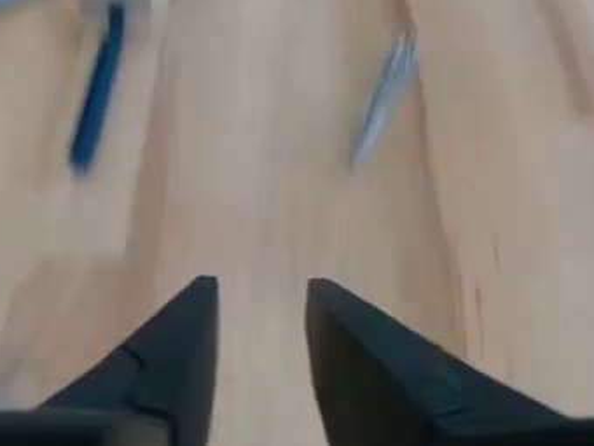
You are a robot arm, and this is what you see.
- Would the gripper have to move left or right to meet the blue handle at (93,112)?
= left
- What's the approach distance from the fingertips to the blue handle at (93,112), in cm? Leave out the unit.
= 18.7
